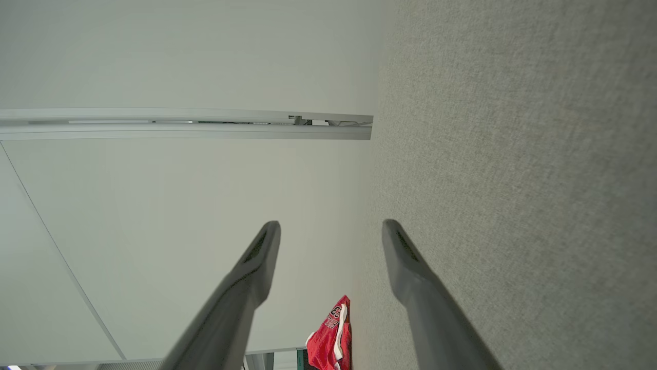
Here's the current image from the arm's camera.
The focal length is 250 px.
What's the range from the camera to the garment at pixel (331, 336)?
Options: 123.3 centimeters | 32.1 centimeters | 62.9 centimeters | 16.4 centimeters
Answer: 62.9 centimeters
For my depth test, please say which of the spot at pixel (282, 169) and the spot at pixel (303, 281) is the farther object.
Options: the spot at pixel (303, 281) | the spot at pixel (282, 169)
Answer: the spot at pixel (303, 281)
i need the depth for the spot at pixel (484, 183)
Options: 15.1 centimeters | 7.1 centimeters | 3.3 centimeters
Answer: 15.1 centimeters
How much is the distance from the garment at pixel (331, 336) to the spot at pixel (484, 183)?
Options: 88.2 centimeters | 131.6 centimeters | 39.6 centimeters | 59.1 centimeters
Answer: 59.1 centimeters
Can you see whether the spot at pixel (269, 118) or the spot at pixel (424, 183) is farther from the camera?
Options: the spot at pixel (424, 183) | the spot at pixel (269, 118)
Answer: the spot at pixel (269, 118)
How far does the camera sit from the spot at pixel (459, 86)?
Options: 17.3 centimeters | 11.5 centimeters
Answer: 17.3 centimeters
If you stretched a string from the spot at pixel (236, 211) straight to the spot at pixel (303, 281), how long would it be?
Options: 69.7 centimeters | 37.7 centimeters
Answer: 37.7 centimeters
The spot at pixel (236, 211) — depth?
Options: 79.4 centimeters | 170.4 centimeters | 365.6 centimeters
Answer: 79.4 centimeters
